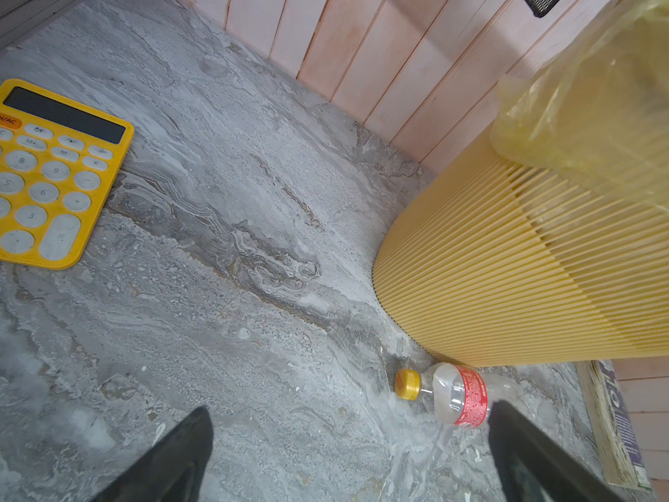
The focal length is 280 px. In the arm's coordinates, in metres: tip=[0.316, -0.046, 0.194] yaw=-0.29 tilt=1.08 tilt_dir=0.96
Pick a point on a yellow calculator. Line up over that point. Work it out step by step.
Yellow calculator: at (42, 149)
Where the gripper would land: (234, 430)
Gap right in the picture: about -0.184 m
Gap up in the picture: about 0.180 m
Picture right, in the arm's axes = (cos(yaw), sin(yaw)) = (cos(-0.29), sin(-0.29)) = (0.958, -0.286)
Picture up, in the arm's axes = (-sin(yaw), cos(yaw)) = (0.286, 0.958)
Move = gap right * picture right + gap up * picture up = -0.184 * (0.958, -0.286) + 0.180 * (0.286, 0.958) = (-0.125, 0.225) m
Target = tip + move = (0.316, -0.046) + (-0.125, 0.225) = (0.191, 0.179) m
Distance to move = sqrt((-0.125)^2 + 0.225^2) = 0.257 m
Lined up already (within 0.02 m)? 0.257 >= 0.02, so no
